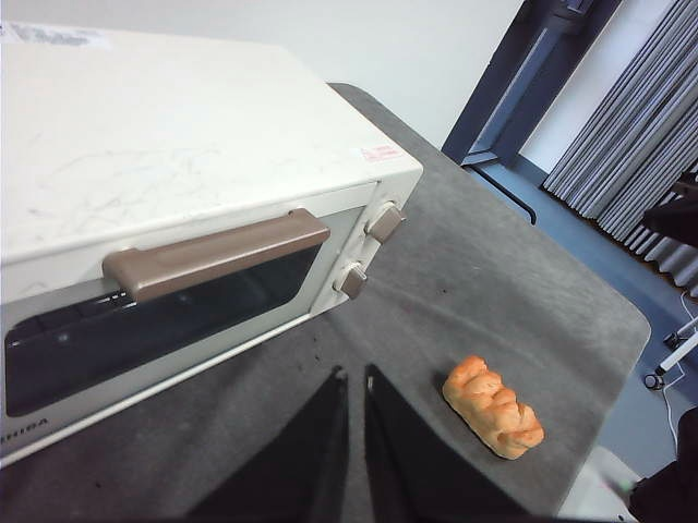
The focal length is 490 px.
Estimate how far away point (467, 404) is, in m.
0.490
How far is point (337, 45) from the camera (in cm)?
98.9
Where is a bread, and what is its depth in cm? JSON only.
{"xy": [493, 405], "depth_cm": 47.7}
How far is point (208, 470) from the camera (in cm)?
36.6
